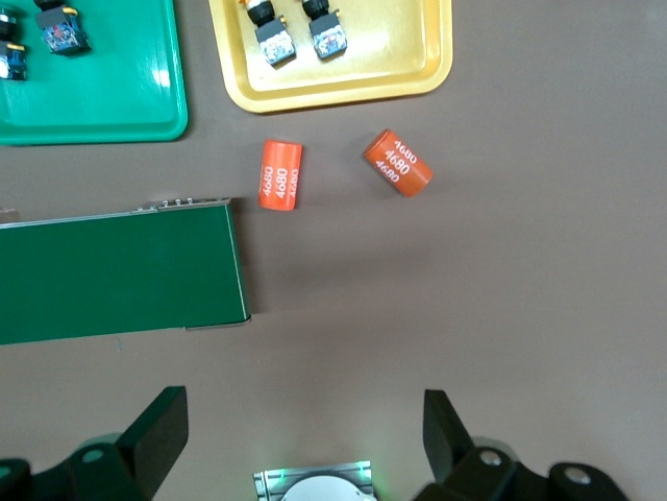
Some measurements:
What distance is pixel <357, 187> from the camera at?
Roughly 53.2 cm

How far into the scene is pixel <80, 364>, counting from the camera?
Roughly 60.0 cm

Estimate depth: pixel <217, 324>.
Roughly 51.1 cm

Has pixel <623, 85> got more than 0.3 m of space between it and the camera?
Yes

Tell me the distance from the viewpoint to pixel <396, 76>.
Roughly 48.6 cm

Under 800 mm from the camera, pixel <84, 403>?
Yes

